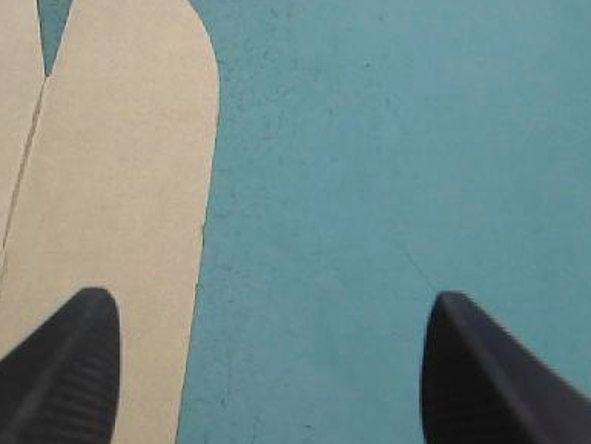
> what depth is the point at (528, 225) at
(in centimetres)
45 cm
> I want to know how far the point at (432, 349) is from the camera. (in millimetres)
121 mm
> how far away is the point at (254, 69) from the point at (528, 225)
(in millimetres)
186 mm
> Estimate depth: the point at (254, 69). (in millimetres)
455 mm
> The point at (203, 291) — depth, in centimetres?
40 cm
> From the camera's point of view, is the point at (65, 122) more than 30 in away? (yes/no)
no
